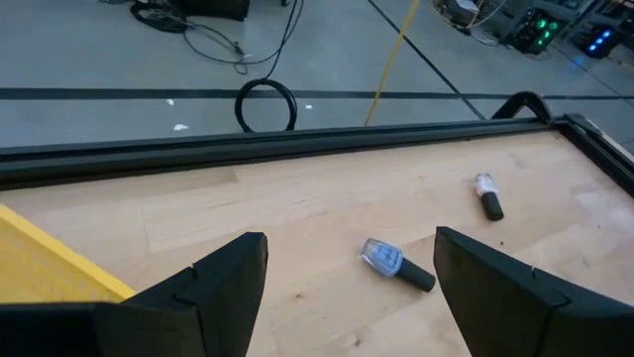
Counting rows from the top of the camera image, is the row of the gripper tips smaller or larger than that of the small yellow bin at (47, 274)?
smaller
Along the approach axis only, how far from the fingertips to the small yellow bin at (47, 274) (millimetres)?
38
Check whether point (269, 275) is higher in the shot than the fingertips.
no
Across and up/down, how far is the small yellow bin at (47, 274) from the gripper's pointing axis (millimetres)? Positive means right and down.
-149, 44
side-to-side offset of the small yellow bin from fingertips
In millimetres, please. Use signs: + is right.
-149
